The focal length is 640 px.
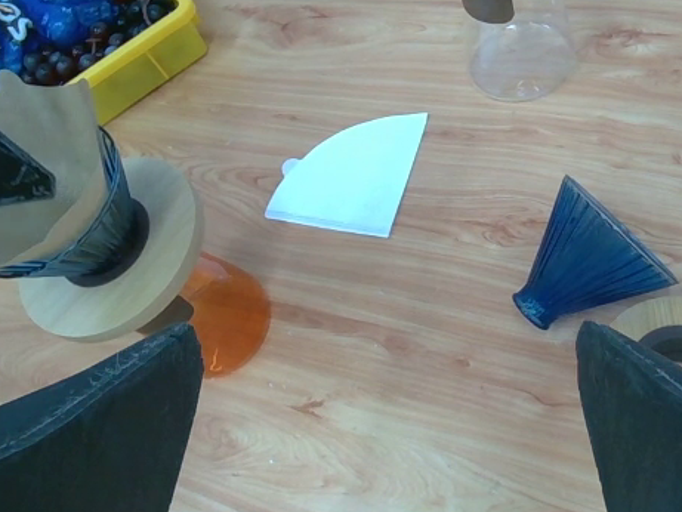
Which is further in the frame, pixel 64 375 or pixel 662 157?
pixel 64 375

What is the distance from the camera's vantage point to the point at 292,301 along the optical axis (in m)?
0.491

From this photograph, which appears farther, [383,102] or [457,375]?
[383,102]

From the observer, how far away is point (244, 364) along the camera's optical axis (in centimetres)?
47.9

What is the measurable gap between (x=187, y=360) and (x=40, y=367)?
462 mm

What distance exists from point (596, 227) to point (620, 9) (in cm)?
24.4

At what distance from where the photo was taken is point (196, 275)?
16.87 inches

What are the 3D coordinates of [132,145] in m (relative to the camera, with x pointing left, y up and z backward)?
(0.201, 0.107, -0.631)

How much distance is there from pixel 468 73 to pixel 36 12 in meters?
0.433

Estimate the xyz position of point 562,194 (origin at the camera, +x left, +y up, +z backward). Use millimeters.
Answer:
(-140, 39, -391)

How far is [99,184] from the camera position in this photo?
301 mm

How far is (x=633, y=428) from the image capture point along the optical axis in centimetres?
10.9

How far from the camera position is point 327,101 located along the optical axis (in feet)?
1.878

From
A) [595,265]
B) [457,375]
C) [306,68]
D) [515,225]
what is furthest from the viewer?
[306,68]

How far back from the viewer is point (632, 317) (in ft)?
1.223

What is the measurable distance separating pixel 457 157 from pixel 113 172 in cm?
27.2

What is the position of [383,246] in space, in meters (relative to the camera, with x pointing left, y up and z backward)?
(-0.034, 0.007, -0.485)

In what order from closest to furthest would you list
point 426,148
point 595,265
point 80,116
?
point 80,116, point 595,265, point 426,148

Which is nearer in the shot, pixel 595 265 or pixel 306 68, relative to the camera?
pixel 595 265

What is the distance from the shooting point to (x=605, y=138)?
0.461m

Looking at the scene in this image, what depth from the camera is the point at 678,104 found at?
45.3 cm

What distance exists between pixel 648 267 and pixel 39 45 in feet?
1.966

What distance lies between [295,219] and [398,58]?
6.96 inches
